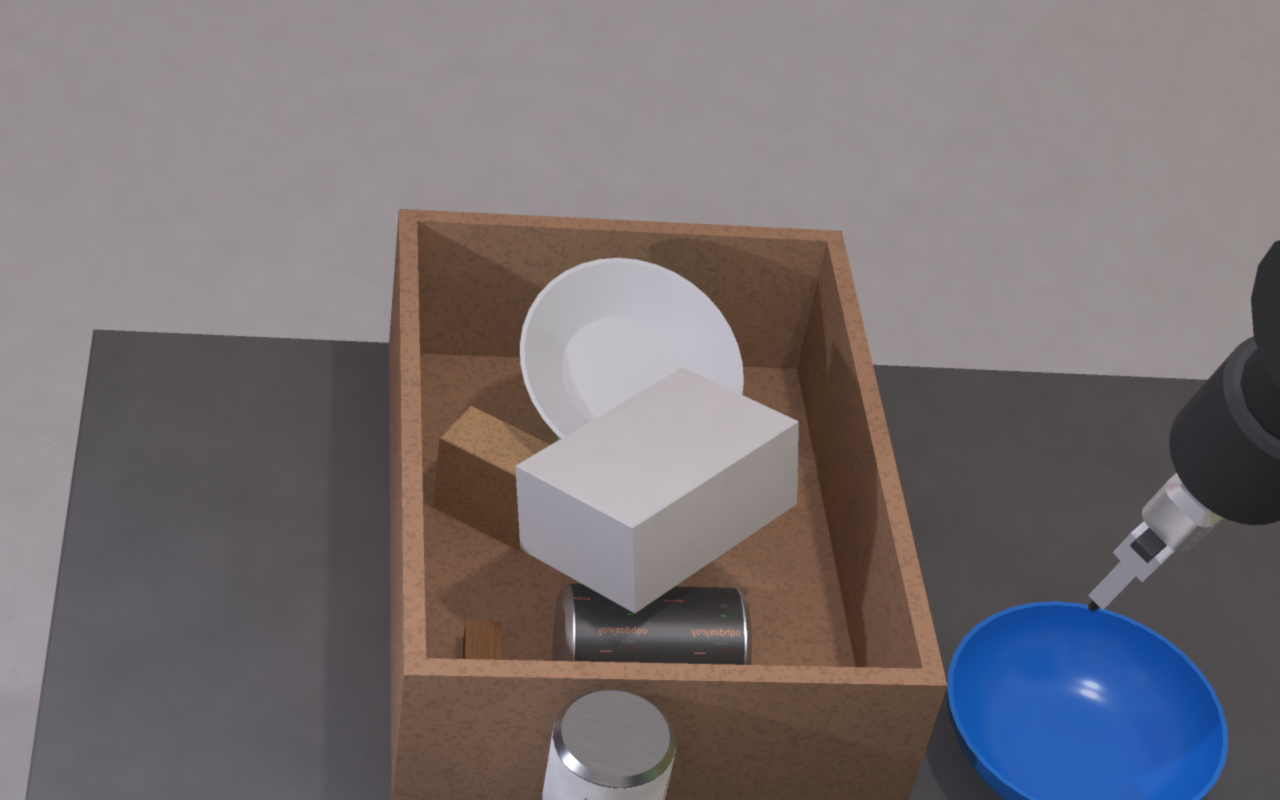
Taking 10 ft as the threshold, is the box at (483,473) beyond it from the camera? Yes or no? No.
Does the surface at (935,672) lie farther from the camera than the plate at (619,339)? Yes or no? No.
Determine whether the surface at (880,341) or the bowl at (1083,708) is closer to the camera. The bowl at (1083,708).
Find the real distance, not the image one, between the plate at (619,339) and the box at (483,473). 0.4 ft.
Quick sanity check: the surface at (807,321) more than 4 ft out from the camera? Yes or no? Yes.
